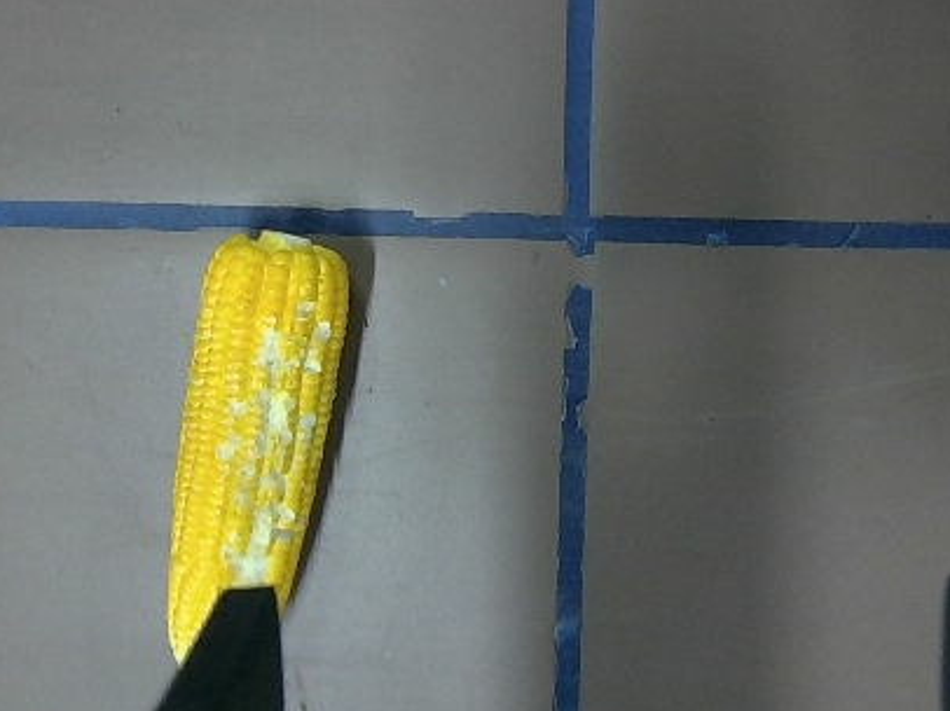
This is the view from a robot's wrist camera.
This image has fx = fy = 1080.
jaw alignment to the corn @ 270,330 - 3.6 inches to the left / 0.1 inches up.
forward end effector travel left to the corn @ 270,330 - 7.2 inches.
